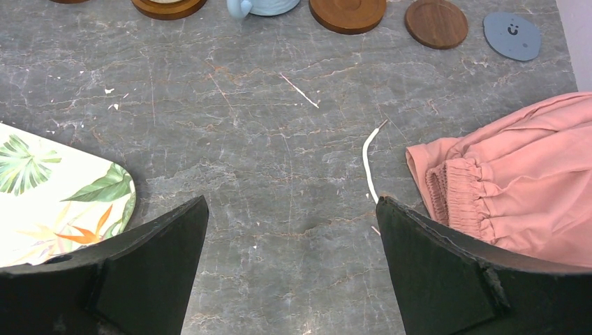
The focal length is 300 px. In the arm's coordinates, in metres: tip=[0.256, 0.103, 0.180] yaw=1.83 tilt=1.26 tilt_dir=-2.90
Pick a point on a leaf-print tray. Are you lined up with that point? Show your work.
Leaf-print tray: pixel (66, 190)
Spot straight below the gripper: (285, 246)
Offset right in the image ≈ -0.231 m
Offset up in the image ≈ 0.055 m
Image right, in the arm's axes = (cos(yaw), sin(yaw)) = (cos(1.83), sin(1.83)) = (-0.256, 0.967)
Image up, in the arm's axes = (-sin(yaw), cos(yaw)) = (-0.967, -0.256)
Move = offset right × image right + offset up × image up = -0.231 × (-0.256, 0.967) + 0.055 × (-0.967, -0.256) = (0.006, -0.237) m
Target = tip + move = (0.256, 0.103) + (0.006, -0.237) = (0.262, -0.134) m
Length of the move = √(0.006² + (-0.237)²) = 0.237 m
Lined up (within 0.02 m)? 0.237 ≥ 0.02, so no
